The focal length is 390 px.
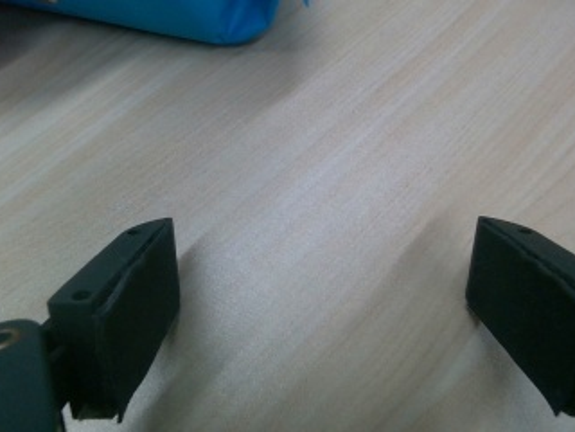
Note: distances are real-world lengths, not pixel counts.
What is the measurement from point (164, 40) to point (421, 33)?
0.308 ft

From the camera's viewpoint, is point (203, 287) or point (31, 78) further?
point (31, 78)

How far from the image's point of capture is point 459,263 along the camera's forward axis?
0.109m

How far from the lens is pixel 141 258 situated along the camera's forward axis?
0.074 m

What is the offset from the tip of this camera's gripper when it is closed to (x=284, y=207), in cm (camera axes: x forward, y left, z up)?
(0.2, 1.0, 1.0)

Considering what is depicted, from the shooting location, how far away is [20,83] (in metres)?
0.131

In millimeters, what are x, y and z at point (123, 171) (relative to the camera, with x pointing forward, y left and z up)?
(119, 51, 14)

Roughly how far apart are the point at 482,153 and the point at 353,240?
52mm

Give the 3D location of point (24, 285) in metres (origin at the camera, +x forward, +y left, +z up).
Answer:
(0.106, 0.072, -0.019)

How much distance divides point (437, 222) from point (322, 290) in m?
0.040

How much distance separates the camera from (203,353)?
0.326 feet

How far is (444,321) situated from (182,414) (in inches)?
2.78

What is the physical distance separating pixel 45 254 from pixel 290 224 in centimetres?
6.9

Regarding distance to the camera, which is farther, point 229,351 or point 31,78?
point 31,78

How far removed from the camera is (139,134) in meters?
0.125

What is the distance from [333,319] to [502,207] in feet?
0.201

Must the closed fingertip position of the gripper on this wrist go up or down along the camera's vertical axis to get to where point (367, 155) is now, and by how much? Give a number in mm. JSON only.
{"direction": "up", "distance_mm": 26}

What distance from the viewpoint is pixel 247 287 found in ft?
0.348

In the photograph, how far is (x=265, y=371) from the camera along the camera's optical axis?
98 mm

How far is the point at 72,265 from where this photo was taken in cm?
10.8

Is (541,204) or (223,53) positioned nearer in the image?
(541,204)

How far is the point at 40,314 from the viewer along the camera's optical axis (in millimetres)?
103

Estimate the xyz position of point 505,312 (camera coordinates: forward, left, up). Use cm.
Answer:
(7.9, -4.4, -1.9)

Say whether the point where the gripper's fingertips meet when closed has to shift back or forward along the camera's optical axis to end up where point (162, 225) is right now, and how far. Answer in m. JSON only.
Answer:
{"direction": "back", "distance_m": 0.029}

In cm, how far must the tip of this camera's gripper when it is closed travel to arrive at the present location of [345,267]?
1.1
